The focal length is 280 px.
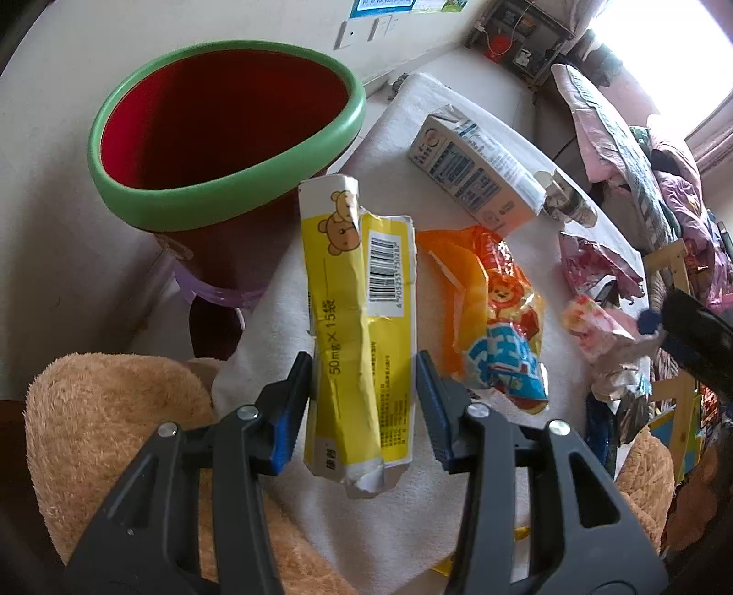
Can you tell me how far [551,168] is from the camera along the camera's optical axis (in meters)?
0.306

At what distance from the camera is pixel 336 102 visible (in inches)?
8.19

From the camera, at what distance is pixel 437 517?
0.136 metres

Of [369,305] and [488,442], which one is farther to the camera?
[369,305]

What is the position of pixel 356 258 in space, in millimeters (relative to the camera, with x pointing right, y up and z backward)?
(-3, 9, -88)

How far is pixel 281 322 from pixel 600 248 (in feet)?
1.067

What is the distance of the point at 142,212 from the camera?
4.97 inches

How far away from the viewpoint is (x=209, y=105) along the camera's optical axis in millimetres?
224

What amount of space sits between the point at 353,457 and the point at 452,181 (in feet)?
0.676

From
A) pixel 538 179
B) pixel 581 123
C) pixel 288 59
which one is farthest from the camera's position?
pixel 581 123

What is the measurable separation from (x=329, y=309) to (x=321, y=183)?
0.043m

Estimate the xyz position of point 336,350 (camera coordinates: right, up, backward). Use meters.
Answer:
(-0.009, -0.019, -0.085)

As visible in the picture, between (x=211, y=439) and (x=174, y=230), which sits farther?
(x=174, y=230)

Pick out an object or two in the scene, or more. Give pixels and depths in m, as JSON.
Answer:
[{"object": "bin", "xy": [219, 137], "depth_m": 0.264}, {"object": "flattened box", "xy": [362, 315], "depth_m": 0.087}, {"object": "milk carton", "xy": [475, 169], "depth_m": 0.185}, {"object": "snack bag", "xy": [495, 311], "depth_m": 0.141}]

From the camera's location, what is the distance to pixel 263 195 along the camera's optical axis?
0.491 feet

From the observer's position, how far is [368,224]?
119 mm

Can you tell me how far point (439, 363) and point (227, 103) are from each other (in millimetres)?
326

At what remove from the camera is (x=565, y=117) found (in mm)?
837
